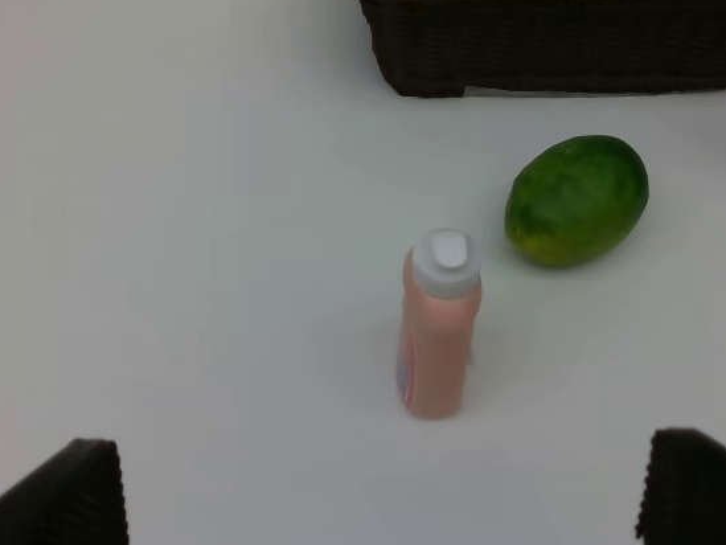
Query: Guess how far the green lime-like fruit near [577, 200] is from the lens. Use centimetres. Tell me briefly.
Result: The depth of the green lime-like fruit near [577, 200] is 40.9 cm.
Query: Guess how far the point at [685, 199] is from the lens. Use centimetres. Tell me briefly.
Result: The depth of the point at [685, 199] is 48.9 cm.
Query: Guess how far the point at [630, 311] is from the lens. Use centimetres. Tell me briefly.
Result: The depth of the point at [630, 311] is 43.9 cm.
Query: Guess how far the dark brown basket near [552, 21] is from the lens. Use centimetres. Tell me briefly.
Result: The depth of the dark brown basket near [552, 21] is 47.7 cm.
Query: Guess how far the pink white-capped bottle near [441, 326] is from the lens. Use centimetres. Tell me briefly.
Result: The depth of the pink white-capped bottle near [441, 326] is 33.0 cm.
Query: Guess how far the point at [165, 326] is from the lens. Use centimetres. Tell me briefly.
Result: The depth of the point at [165, 326] is 43.0 cm.
